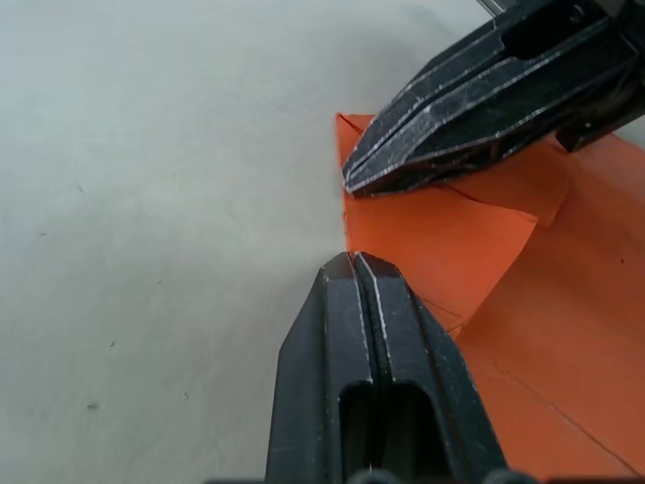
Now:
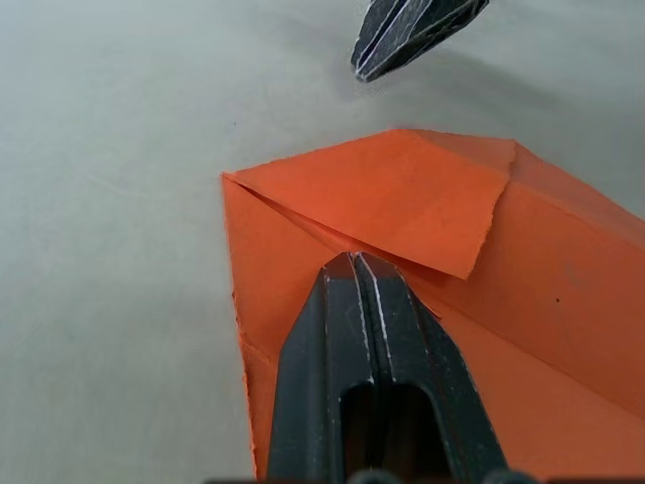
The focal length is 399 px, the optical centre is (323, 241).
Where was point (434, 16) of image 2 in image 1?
moved
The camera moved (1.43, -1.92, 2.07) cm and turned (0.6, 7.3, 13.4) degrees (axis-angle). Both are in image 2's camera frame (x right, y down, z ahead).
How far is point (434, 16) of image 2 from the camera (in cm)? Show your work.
In image 1: it moved, so can't triangulate
Depth ≈ 11.7 cm
